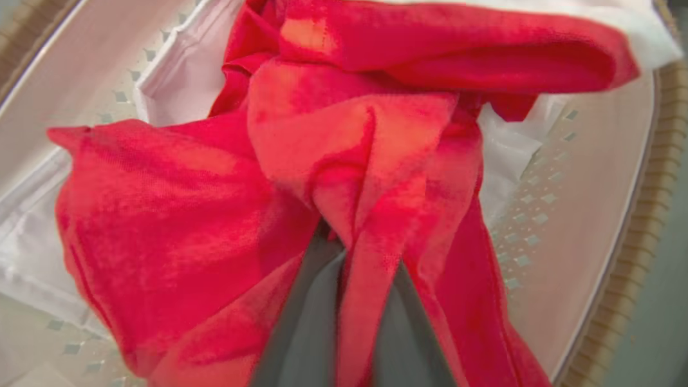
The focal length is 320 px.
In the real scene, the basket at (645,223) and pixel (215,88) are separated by 21.8 centimetres, point to point.
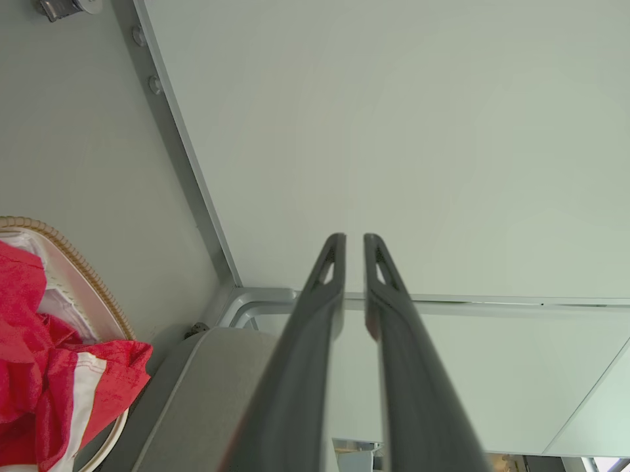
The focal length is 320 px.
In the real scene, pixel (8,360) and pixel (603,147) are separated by 88.9 centimetres, point to point.
